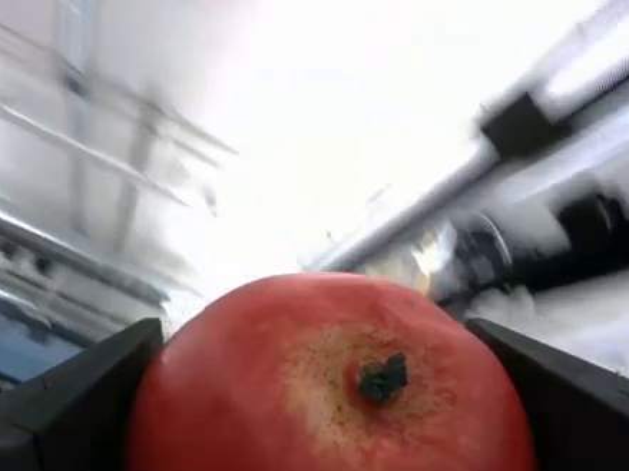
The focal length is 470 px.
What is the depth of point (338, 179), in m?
2.79
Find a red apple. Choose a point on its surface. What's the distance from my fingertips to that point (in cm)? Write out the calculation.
Where the fingertips would meet: at (320, 343), depth ≈ 11.0 cm
Red apple: at (325, 405), depth ≈ 6.9 cm
Ahead = object depth − fingertip depth = 6.9 − 11.0 = -4.1 cm
Right of the fingertips ≈ -0.3 cm
Down from the fingertips ≈ 0.2 cm
Straight-line distance = √(ahead² + right² + down²) = √((-4.1)² + (-0.3)² + 0.2²) = 4.1 cm
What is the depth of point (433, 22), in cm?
190.6
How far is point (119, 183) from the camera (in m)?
3.60
